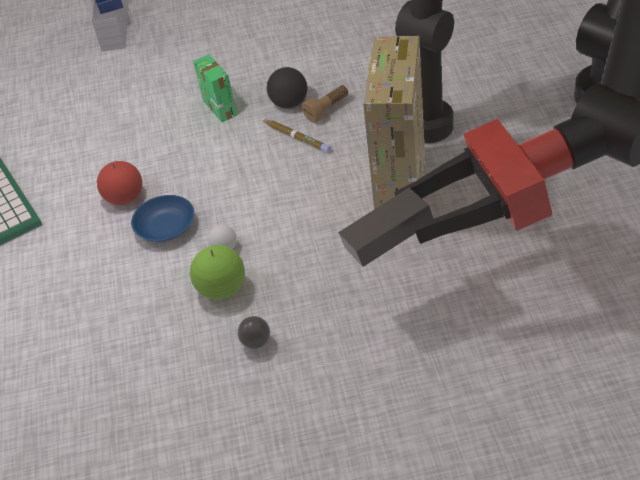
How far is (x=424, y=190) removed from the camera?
1271 mm

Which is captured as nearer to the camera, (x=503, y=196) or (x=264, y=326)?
(x=503, y=196)

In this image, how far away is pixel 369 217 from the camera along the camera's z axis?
1.244m

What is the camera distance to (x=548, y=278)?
132.1cm

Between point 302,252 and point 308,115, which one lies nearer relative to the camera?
point 302,252

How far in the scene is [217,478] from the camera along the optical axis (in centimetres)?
117.0

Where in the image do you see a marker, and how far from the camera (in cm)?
(298, 136), 156.2 cm

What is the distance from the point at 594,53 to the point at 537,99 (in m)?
0.132

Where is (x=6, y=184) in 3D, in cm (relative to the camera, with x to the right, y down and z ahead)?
(-49.1, -8.7, 155.2)

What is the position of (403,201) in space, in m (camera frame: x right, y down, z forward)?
(0.105, -0.048, 1.244)

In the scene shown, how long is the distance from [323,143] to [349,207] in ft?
0.457

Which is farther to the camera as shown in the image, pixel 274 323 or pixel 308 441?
pixel 274 323

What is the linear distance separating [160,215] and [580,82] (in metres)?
0.677

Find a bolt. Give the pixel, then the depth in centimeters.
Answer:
(322,104), 158.5 centimeters

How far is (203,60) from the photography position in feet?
5.256

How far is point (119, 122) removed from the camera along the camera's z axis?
5.426ft

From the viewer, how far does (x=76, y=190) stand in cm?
154.9

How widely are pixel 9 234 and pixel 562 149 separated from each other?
2.664 ft

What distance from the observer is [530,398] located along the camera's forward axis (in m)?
1.197
